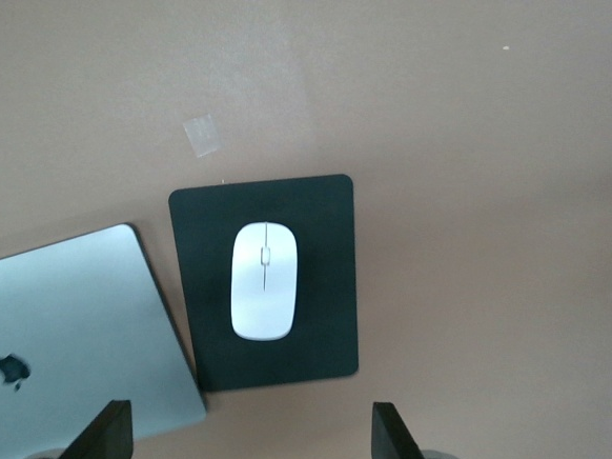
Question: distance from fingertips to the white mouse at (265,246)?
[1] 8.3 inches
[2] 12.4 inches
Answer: [1] 8.3 inches

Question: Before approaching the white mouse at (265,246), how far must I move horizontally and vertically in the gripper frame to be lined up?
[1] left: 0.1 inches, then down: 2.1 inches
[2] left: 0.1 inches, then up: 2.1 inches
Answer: [2] left: 0.1 inches, then up: 2.1 inches

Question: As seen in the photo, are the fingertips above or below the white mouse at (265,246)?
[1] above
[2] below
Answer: [2] below

